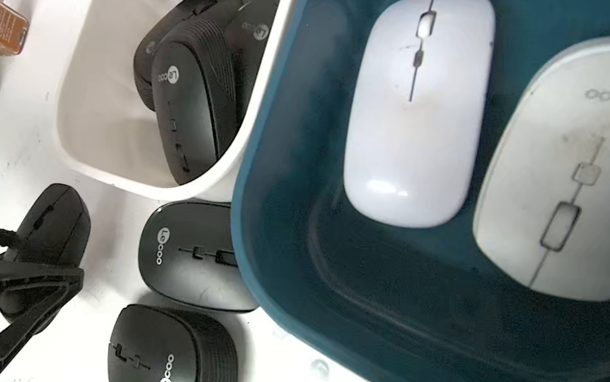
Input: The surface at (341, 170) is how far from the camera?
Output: Estimated at 21.8 centimeters.
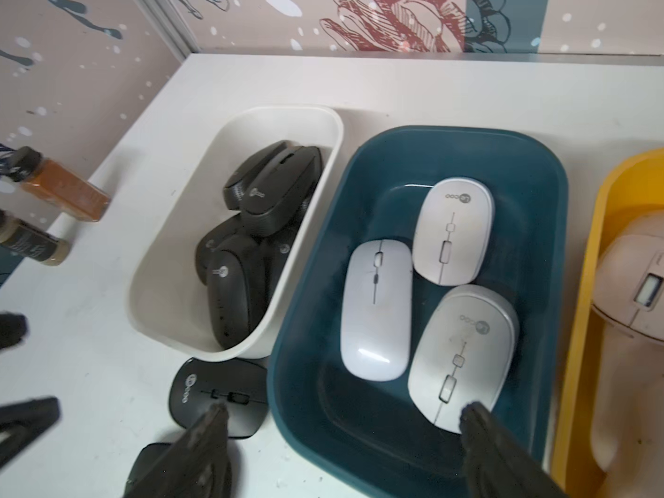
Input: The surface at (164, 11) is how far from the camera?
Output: Estimated at 59.5 centimeters.
